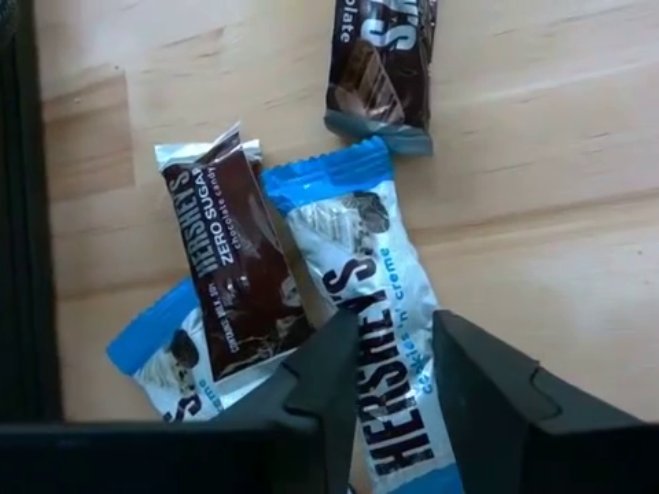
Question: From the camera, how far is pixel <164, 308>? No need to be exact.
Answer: 13 cm.

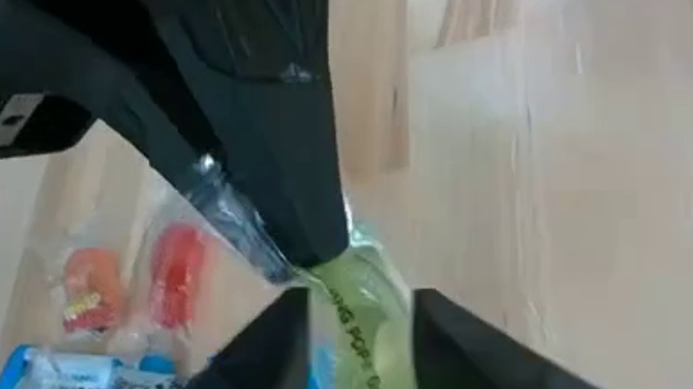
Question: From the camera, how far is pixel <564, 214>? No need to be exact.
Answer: 17 cm.

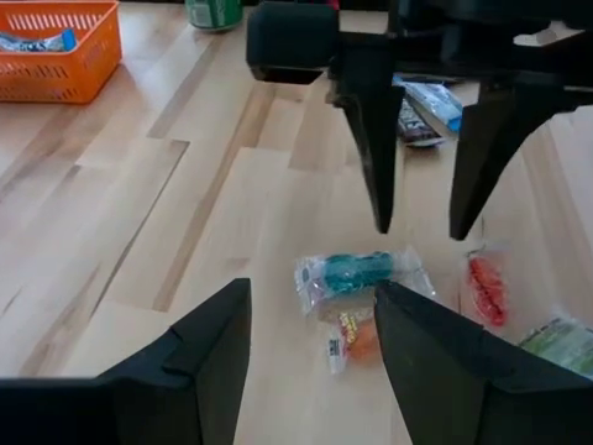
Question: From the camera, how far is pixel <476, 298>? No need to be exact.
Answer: 23 cm.

